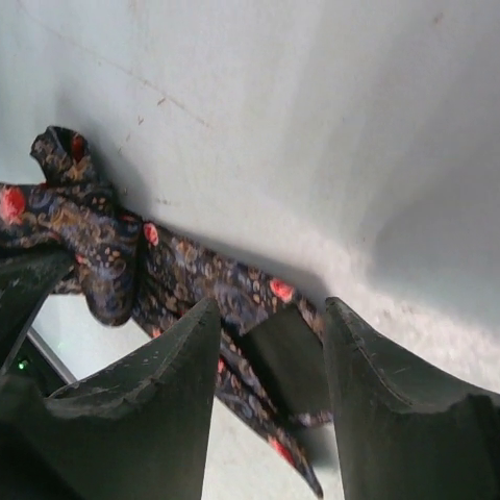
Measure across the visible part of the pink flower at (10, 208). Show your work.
Physical span ≈ 1.7 cm
Endpoints: (10, 223), (12, 187)
Span in the image = √((12 − 10)² + (223 − 187)²) = 36 px
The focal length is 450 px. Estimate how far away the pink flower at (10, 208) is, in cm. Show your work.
Depth = focal length × physical span ÷ span in the image = 450 × 1.7 ÷ 36 = 21.2 cm
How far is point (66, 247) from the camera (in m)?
0.223
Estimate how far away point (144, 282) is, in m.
0.239
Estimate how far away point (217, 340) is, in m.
0.147
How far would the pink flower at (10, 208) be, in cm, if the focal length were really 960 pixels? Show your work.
Depth = focal length × physical span ÷ span in the image = 960 × 1.7 ÷ 36 = 45.3 cm
